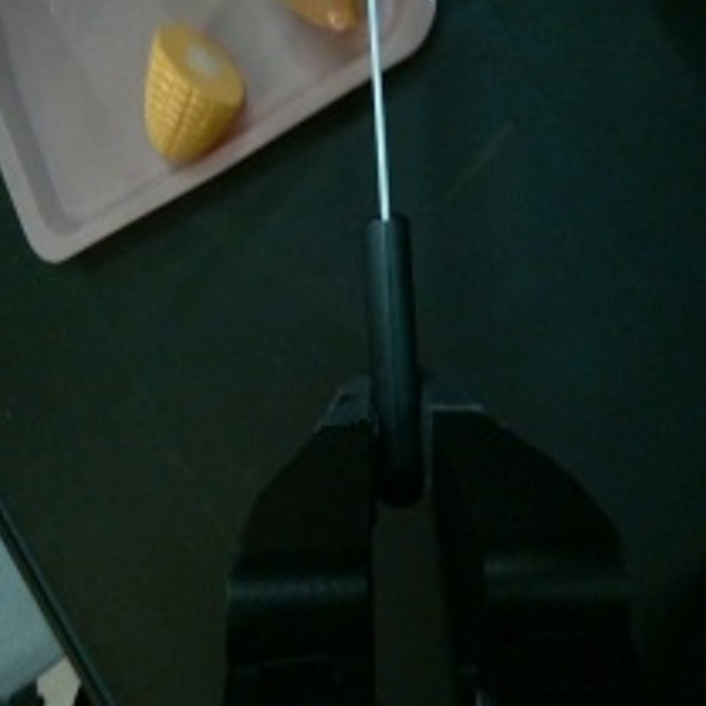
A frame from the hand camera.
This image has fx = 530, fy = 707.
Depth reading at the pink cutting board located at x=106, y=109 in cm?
Approximately 25.3 cm
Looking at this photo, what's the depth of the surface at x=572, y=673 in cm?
Approximately 6.9 cm
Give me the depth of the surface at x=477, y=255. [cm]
Approximately 22.2 cm
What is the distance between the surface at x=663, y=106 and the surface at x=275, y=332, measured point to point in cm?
Approximately 17.6 cm
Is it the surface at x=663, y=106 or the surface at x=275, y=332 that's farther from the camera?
The surface at x=275, y=332
